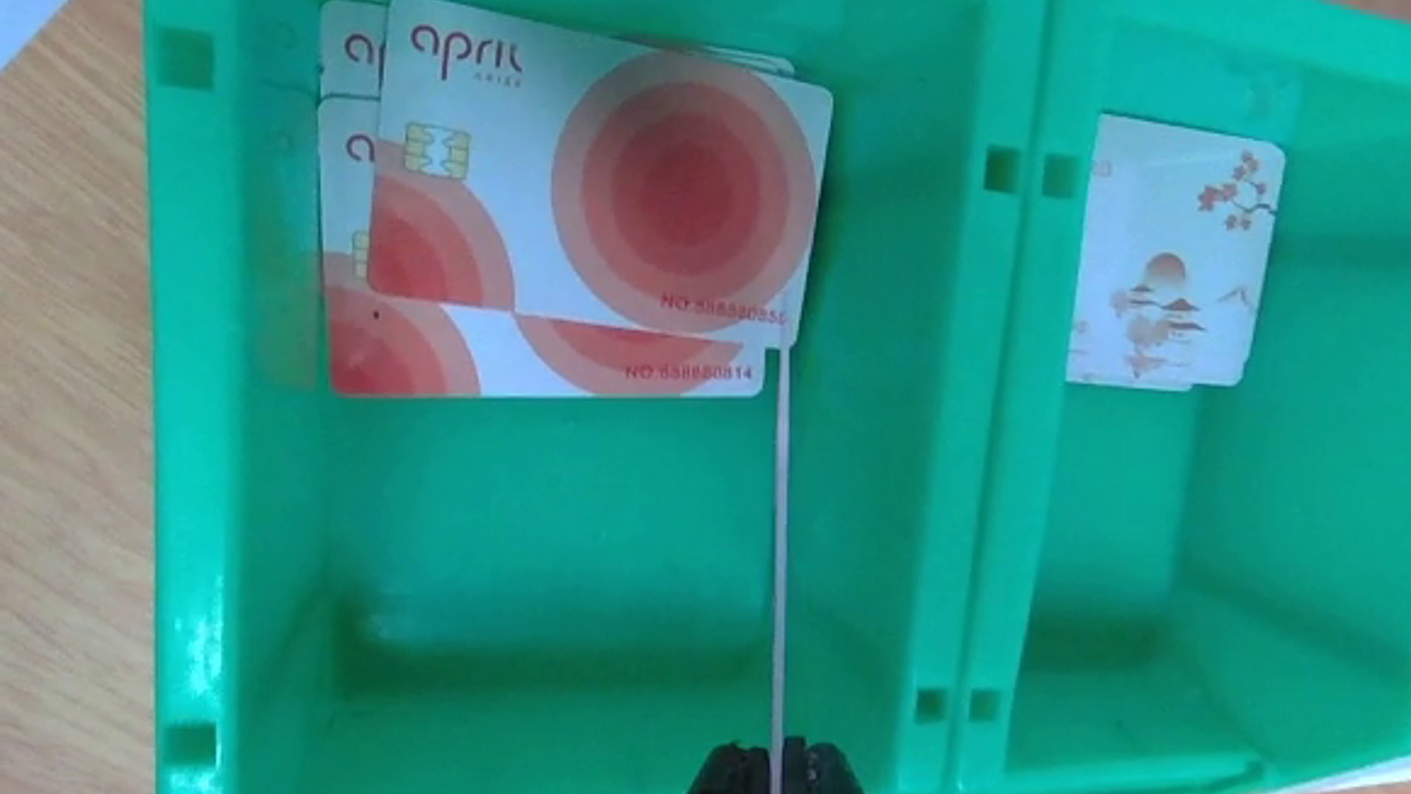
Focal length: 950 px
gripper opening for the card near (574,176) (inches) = 2.1
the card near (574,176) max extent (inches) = 3.3
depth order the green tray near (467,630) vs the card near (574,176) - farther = green tray
